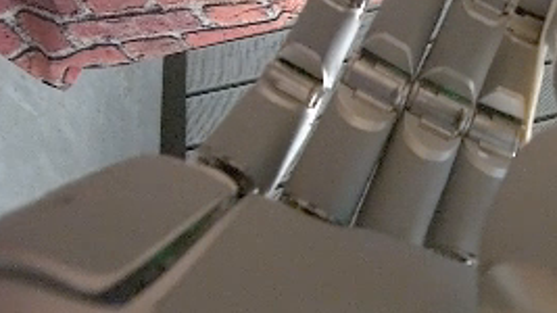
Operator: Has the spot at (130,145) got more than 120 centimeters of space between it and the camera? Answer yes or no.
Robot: yes
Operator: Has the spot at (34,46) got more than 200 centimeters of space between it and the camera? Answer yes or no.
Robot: no
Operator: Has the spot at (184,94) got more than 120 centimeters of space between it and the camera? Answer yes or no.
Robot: yes
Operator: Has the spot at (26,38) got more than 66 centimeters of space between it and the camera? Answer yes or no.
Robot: yes
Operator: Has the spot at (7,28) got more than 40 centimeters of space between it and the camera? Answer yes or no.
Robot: yes
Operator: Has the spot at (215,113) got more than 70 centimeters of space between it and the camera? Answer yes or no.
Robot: yes
